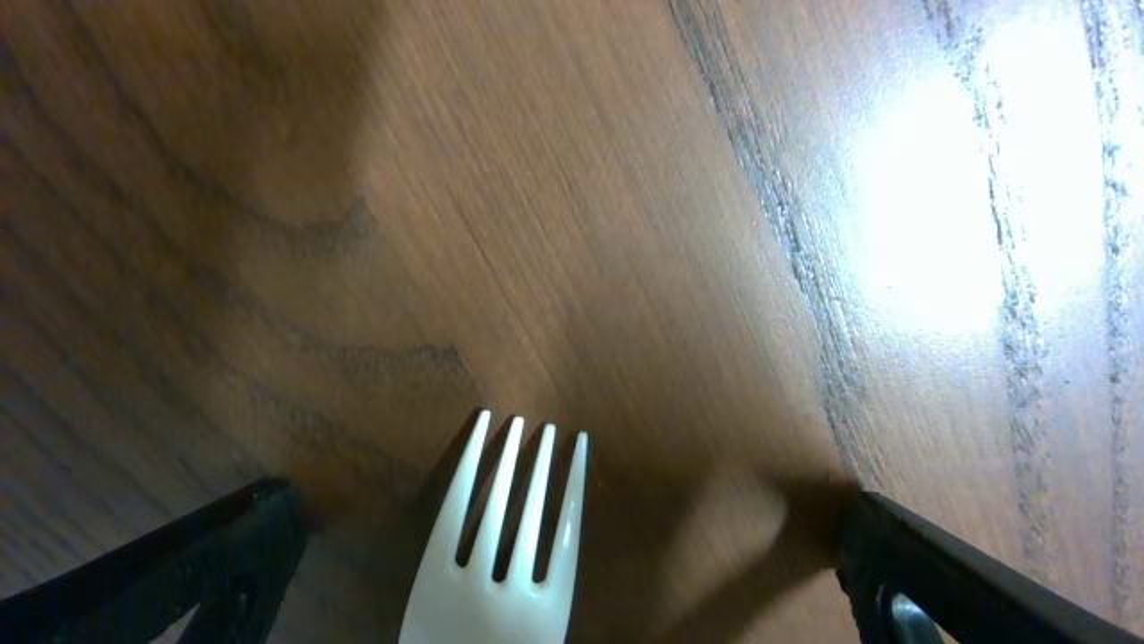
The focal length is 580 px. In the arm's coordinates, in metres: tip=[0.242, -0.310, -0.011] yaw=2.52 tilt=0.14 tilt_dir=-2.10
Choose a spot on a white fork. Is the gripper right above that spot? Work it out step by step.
White fork: at (474, 609)
Where the gripper would land: (565, 532)
Error right in the picture ~ -0.015 m
Error up in the picture ~ -0.010 m
Picture right, in the arm's axes = (cos(yaw), sin(yaw)) = (cos(2.52), sin(2.52)) = (-0.813, 0.582)
Picture up, in the arm's axes = (-sin(yaw), cos(yaw)) = (-0.582, -0.813)
Move = error right * picture right + error up * picture up = -0.015 * (-0.813, 0.582) + (-0.010) * (-0.582, -0.813) = (0.018, -0.001) m
New position = tip + move = (0.242, -0.310) + (0.018, -0.001) = (0.260, -0.311) m
Length of the move = sqrt(0.018**2 + (-0.001)**2) = 0.018 m
Lined up (within 0.02 m)? 0.018 < 0.02, so yes
